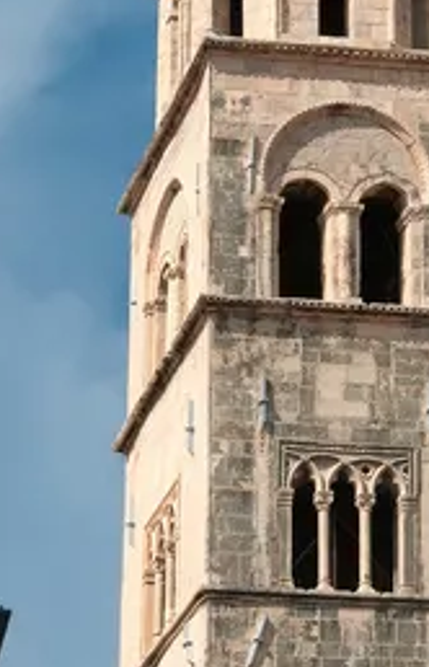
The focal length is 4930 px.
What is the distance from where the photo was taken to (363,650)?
218ft

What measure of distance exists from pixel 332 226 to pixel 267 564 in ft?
17.3

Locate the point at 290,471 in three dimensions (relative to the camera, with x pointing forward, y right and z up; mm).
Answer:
(67890, 1049, -1903)

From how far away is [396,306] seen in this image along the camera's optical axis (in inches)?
2703

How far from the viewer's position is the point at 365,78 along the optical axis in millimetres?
70690

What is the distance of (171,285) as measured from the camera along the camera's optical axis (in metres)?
72.5

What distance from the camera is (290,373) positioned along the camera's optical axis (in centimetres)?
6861

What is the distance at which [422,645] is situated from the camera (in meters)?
66.5

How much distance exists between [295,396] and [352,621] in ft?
11.7

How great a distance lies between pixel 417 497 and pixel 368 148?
17.9ft

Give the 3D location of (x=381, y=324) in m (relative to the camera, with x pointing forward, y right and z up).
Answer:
(68.70, 2.32, 0.13)

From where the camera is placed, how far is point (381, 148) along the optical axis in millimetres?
70385

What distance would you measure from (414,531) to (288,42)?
7.54 meters

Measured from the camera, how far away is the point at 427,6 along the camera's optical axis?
7297 cm

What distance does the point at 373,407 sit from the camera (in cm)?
6847

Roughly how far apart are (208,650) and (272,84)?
8847mm

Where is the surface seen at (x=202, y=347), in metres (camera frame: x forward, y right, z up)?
(68.91, -0.16, -0.20)

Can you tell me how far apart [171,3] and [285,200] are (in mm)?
5748
